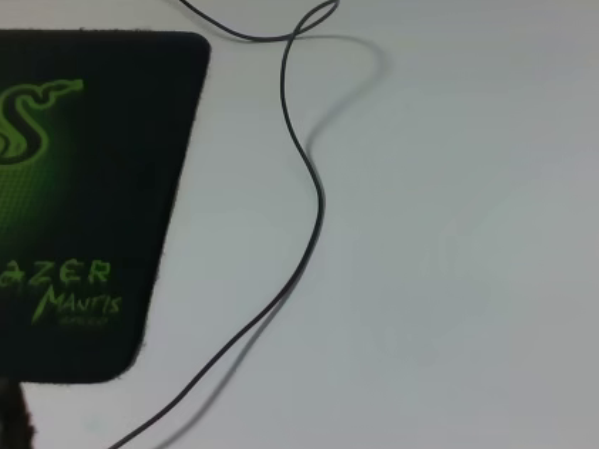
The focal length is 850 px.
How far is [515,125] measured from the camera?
19.14 inches

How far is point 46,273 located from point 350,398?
0.172 metres

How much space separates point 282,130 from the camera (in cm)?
50.0

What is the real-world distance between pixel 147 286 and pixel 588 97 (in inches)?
10.71

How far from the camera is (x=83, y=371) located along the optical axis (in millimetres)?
412

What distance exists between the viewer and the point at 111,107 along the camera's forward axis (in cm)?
52.0

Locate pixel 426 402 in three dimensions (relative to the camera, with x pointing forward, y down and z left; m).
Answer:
(0.387, 0.081, -0.057)

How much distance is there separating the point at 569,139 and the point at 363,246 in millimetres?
135

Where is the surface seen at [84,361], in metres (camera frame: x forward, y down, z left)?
(0.415, 0.066, 0.102)

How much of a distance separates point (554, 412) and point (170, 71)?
30.7 centimetres

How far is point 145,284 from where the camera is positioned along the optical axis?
0.440m

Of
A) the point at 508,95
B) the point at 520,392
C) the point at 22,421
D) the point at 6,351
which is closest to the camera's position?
the point at 22,421

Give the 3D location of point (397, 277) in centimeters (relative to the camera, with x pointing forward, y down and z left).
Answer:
(43.0, 2.7, -4.9)

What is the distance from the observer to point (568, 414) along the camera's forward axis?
377mm

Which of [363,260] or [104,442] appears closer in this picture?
[104,442]

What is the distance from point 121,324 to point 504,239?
19.8 centimetres

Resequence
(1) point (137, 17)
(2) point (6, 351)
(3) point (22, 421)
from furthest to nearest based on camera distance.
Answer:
1. (1) point (137, 17)
2. (2) point (6, 351)
3. (3) point (22, 421)

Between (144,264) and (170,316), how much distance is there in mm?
35

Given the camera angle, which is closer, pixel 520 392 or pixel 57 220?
pixel 520 392

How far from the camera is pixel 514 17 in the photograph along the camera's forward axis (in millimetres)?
542

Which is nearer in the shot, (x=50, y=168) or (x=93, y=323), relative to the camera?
(x=93, y=323)

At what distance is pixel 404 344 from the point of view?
0.406 m

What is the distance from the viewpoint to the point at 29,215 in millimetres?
473
